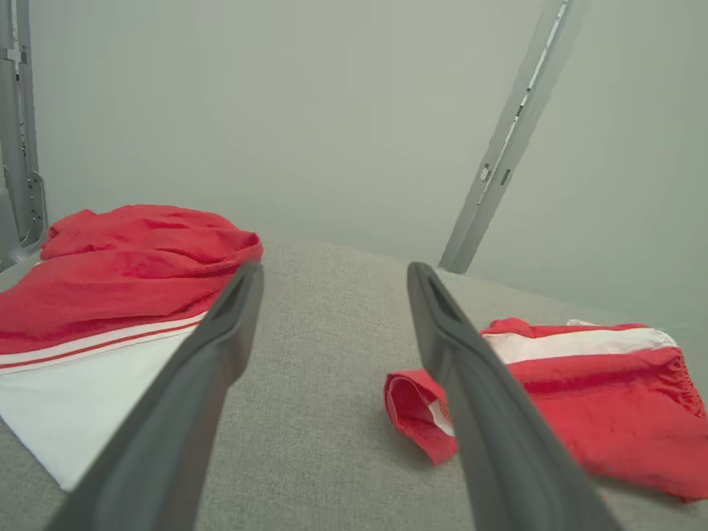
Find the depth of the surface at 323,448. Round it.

0.24 m

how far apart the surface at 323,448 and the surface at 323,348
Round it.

0.09 m

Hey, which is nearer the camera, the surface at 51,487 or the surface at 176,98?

the surface at 51,487

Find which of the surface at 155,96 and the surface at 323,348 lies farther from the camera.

the surface at 155,96

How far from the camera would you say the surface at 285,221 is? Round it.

0.83 m

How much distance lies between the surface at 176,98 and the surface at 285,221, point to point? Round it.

0.34 m

